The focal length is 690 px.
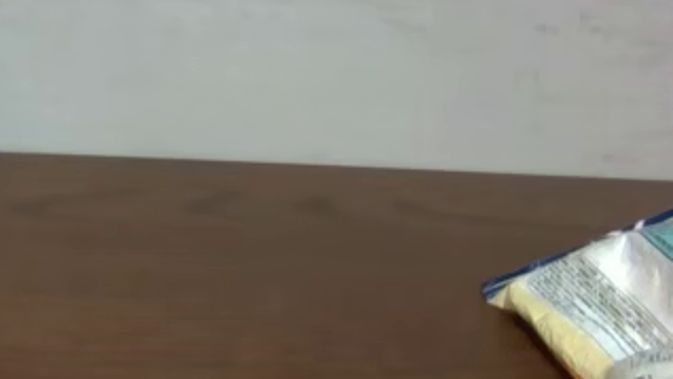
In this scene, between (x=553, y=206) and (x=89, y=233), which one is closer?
(x=89, y=233)

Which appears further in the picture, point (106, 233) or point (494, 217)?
point (494, 217)

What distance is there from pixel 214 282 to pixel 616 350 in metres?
0.23

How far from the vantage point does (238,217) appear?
529 millimetres

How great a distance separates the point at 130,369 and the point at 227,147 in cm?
29.3

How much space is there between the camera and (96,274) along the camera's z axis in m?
0.43

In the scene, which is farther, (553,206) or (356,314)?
(553,206)

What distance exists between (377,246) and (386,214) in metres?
0.06

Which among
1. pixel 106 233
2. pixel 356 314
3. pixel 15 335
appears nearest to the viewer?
pixel 15 335

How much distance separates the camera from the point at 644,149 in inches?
26.94

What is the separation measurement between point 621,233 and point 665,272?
4.8 cm

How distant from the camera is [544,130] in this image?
0.66 m

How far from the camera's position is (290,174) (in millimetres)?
613

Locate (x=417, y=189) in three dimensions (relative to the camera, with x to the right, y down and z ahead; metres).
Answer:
(0.068, 0.001, 0.617)

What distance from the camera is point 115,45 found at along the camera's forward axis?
0.56 meters

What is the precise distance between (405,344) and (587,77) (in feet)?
1.13

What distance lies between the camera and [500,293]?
0.46m

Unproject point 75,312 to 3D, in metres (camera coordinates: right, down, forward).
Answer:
(-0.156, 0.073, 0.390)

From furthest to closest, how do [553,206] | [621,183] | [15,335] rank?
[621,183] > [553,206] > [15,335]

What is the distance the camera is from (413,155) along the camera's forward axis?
64.9 cm

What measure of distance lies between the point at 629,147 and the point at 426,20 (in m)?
0.23

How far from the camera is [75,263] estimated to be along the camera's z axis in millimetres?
436

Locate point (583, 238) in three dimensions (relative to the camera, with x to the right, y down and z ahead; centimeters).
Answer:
(19.0, 4.0, 56.9)
